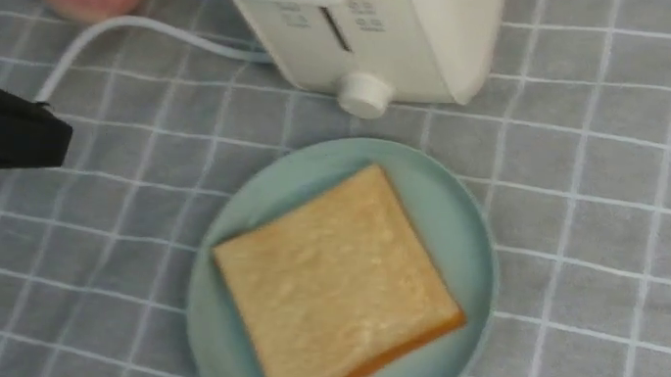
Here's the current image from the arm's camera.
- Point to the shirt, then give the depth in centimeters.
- not in view
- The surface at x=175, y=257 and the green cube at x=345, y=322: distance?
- not in view
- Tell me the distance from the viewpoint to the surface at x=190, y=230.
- 60.1 cm
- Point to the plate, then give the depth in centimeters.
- x=455, y=245, 52.5 cm
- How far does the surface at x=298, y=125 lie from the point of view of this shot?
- 60.9 cm
